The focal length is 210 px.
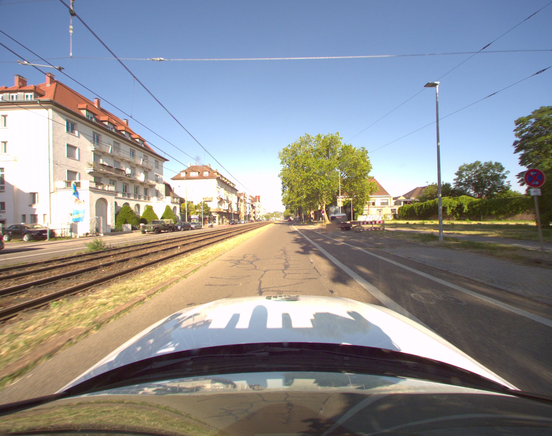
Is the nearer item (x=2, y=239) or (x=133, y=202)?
(x=2, y=239)

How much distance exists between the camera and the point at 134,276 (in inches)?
216

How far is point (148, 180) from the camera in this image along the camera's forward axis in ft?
143

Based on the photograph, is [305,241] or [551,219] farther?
[551,219]

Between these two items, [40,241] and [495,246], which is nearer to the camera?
[495,246]

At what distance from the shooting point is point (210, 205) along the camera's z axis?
68.4m

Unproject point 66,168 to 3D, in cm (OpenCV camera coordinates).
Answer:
(-2779, -627, 2695)

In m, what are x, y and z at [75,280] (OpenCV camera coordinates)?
(-5.72, 1.75, 5.78)

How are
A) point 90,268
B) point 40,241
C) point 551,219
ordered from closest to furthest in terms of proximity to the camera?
point 90,268 → point 551,219 → point 40,241

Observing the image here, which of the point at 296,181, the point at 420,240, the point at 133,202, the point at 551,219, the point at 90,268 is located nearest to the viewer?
the point at 90,268

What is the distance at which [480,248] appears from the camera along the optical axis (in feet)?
28.9

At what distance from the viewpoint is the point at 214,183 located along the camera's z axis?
6833 cm

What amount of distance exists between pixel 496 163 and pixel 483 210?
50.0 ft

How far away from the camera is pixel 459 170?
153ft

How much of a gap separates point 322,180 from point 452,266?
1095 inches

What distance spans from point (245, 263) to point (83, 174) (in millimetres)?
35269

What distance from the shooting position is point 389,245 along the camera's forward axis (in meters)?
11.5

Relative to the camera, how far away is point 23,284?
5.33 metres

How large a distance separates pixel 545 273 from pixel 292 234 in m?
15.9

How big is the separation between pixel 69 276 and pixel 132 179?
38.6 metres

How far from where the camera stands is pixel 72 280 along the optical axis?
576cm

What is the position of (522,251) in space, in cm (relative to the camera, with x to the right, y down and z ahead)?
(945, 133, 804)

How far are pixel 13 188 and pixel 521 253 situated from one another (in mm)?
44938
